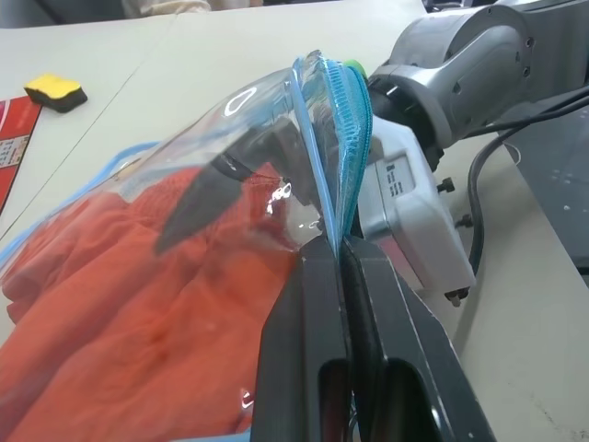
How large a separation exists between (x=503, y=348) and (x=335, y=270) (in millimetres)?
172

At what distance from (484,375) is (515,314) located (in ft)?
0.15

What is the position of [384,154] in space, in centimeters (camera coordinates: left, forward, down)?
(-3.6, 14.4, -2.7)

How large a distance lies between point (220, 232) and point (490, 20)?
0.574ft

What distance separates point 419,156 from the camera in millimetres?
133

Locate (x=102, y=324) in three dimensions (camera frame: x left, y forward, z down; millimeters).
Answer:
(98, 185, 52)

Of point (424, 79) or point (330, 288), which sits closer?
point (330, 288)

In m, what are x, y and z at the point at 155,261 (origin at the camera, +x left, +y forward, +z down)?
(0.079, 0.207, 0.022)

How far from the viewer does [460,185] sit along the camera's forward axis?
283mm

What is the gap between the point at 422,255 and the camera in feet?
0.40

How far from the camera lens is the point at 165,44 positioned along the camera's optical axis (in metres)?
0.54

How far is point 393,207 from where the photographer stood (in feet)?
0.40

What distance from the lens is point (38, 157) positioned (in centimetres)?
36.4

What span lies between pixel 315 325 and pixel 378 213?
0.233 ft

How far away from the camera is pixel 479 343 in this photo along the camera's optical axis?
19.9cm

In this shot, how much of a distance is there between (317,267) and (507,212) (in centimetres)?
24.2

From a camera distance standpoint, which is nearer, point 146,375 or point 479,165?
point 146,375

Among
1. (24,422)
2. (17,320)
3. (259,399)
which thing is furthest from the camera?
(17,320)

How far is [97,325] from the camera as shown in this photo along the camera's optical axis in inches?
7.27

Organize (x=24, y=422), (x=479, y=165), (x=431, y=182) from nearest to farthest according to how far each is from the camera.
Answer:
(x=431, y=182)
(x=24, y=422)
(x=479, y=165)

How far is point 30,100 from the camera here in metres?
0.45

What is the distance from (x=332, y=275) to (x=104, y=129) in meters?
0.40
